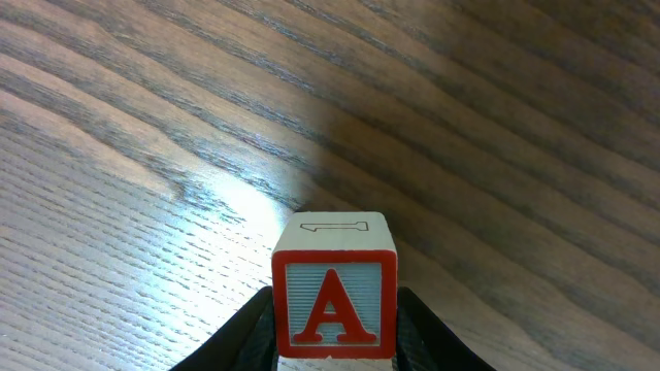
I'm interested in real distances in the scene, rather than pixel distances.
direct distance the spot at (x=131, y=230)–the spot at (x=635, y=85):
16.0 cm
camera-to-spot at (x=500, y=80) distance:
9.6 cm
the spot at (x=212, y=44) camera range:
9.6 cm
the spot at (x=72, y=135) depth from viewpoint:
10.3 cm
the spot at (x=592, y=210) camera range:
10.3 cm
